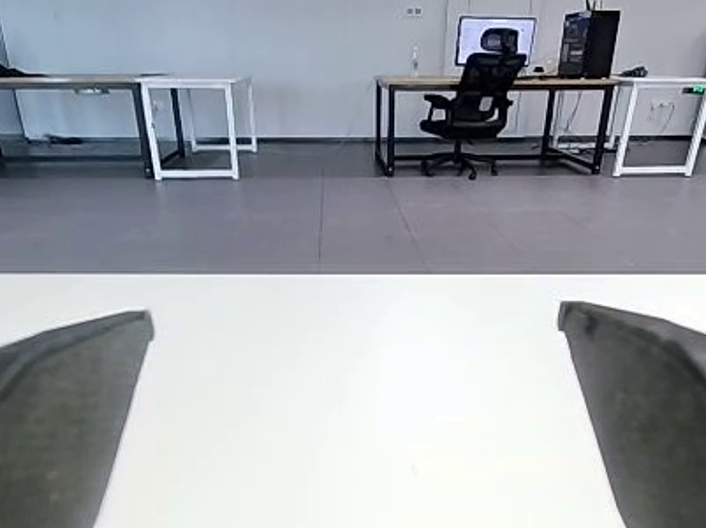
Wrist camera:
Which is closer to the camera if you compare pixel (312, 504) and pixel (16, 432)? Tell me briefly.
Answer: Depth-wise, of pixel (312, 504) and pixel (16, 432), the nearer is pixel (16, 432).
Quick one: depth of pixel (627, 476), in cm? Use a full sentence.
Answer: Seen from the camera, pixel (627, 476) lies at a depth of 7.6cm.
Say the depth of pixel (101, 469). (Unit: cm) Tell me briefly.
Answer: The camera's distance to pixel (101, 469) comes out to 8.2cm.
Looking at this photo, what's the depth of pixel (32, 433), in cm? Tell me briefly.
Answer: The range from the camera to pixel (32, 433) is 6.7cm.
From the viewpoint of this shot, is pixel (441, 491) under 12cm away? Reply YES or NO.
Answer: NO
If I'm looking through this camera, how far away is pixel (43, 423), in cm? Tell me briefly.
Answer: The image puts pixel (43, 423) at a depth of 6.9cm.
